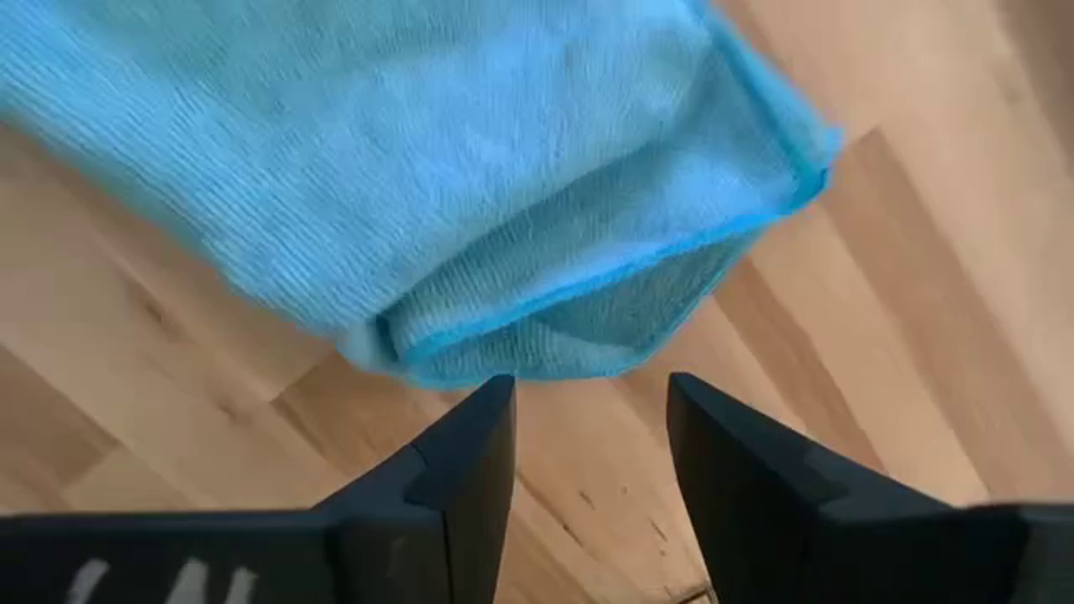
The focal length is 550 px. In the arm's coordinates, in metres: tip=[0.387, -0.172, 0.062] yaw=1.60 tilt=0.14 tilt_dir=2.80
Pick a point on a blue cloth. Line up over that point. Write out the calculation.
Blue cloth: at (475, 177)
Spot straight below the gripper: (568, 320)
Offset right in the image: about -0.027 m
Offset up in the image: about 0.043 m
Image right, in the arm's axes = (cos(yaw), sin(yaw)) = (cos(1.60), sin(1.60)) = (-0.029, 1.000)
Image up, in the arm's axes = (-sin(yaw), cos(yaw)) = (-1.000, -0.029)
Move = offset right * image right + offset up * image up = -0.027 * (-0.029, 1.000) + 0.043 * (-1.000, -0.029) = (-0.042, -0.028) m
New position = tip + move = (0.387, -0.172) + (-0.042, -0.028) = (0.345, -0.200) m
Distance to move = sqrt((-0.042)^2 + (-0.028)^2) = 0.050 m
Lined up to begin with (within 0.02 m)? 0.050 >= 0.02, so no
